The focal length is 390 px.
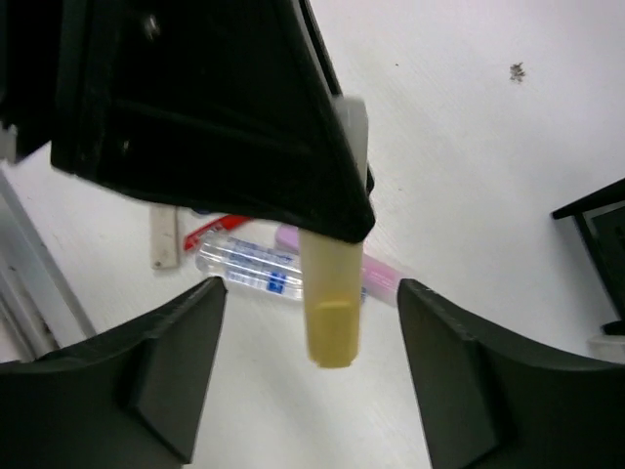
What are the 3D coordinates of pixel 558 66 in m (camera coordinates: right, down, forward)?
(0.237, -0.158, 0.362)

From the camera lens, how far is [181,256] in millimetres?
310

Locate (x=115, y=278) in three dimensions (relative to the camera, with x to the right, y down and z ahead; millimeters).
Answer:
(-154, 37, 304)

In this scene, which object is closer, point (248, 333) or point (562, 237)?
point (248, 333)

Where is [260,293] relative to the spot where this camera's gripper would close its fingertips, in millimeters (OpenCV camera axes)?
(-39, 27, 155)

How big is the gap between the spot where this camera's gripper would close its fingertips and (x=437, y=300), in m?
0.052

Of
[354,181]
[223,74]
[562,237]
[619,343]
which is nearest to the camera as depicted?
[223,74]

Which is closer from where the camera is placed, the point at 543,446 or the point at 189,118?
the point at 543,446

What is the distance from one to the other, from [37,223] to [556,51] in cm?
49.4

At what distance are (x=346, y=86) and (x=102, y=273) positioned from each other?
0.264m

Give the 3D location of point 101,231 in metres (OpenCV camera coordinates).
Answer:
(-0.171, -0.001, 0.314)

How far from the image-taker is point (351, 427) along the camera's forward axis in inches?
11.07

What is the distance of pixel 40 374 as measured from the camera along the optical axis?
0.053 m

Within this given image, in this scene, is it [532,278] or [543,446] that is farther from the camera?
[532,278]

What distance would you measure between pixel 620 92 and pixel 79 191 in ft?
1.626

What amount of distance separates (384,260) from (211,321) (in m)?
0.200

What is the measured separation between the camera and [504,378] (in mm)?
66

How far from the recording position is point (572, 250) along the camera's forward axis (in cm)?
31.7

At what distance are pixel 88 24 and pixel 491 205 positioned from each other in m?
0.322

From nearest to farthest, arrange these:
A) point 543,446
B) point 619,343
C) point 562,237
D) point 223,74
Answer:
1. point 543,446
2. point 223,74
3. point 619,343
4. point 562,237

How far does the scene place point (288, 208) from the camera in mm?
113

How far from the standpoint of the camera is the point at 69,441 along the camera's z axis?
0.202 ft

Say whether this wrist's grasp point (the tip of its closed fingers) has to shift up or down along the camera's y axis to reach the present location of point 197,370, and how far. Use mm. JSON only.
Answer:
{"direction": "down", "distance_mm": 22}

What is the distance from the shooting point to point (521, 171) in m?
0.334

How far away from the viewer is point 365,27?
36.8 centimetres

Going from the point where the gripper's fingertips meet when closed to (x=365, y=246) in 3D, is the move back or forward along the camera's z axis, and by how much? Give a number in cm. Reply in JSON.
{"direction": "forward", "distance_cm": 16.6}

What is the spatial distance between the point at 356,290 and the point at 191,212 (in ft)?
0.702
